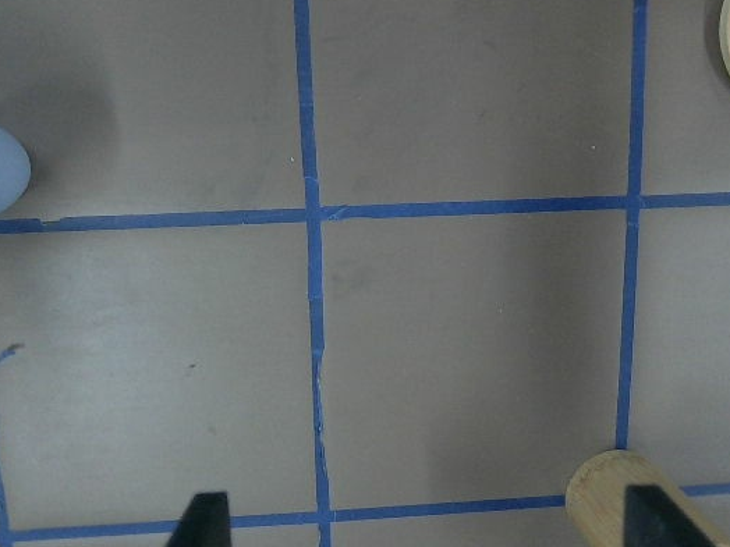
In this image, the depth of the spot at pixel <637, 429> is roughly 50.8 cm.
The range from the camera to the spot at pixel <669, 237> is 47.9 cm.
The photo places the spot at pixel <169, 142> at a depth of 44.6 cm.
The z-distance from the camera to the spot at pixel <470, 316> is 48.2 cm.
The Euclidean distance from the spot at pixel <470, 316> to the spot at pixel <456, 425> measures 8.7 cm.
